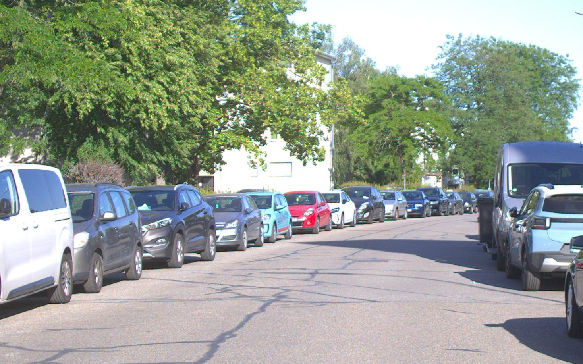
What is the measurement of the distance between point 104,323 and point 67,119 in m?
41.4

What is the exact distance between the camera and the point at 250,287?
20342 mm

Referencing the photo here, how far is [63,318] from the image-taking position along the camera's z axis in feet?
52.9

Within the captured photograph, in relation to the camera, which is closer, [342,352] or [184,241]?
[342,352]

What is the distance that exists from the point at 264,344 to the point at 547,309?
531 centimetres

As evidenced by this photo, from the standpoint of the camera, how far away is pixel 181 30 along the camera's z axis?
56.8 meters

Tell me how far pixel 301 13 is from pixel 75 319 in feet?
169

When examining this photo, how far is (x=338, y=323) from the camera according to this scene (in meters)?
15.0

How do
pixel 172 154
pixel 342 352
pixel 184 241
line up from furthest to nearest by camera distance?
pixel 172 154, pixel 184 241, pixel 342 352

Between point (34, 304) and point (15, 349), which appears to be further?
point (34, 304)

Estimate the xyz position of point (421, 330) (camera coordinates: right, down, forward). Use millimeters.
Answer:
(1375, 1560, 14404)

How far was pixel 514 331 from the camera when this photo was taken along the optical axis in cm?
1444

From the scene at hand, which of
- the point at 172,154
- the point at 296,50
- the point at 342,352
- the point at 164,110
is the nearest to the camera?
the point at 342,352

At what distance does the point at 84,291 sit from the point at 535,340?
8.73m

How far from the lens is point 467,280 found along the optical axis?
2176 centimetres

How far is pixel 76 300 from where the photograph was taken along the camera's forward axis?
1836 cm

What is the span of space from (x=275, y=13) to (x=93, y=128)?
1320 centimetres

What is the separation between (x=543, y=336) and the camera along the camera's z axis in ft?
45.9

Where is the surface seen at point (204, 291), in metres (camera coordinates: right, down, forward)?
(-1.26, 1.57, 19.73)

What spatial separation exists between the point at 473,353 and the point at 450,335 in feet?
5.00

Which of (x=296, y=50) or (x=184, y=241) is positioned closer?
(x=184, y=241)

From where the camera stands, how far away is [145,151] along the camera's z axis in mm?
55505

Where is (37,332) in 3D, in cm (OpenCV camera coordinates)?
(-272, 159, 1459)
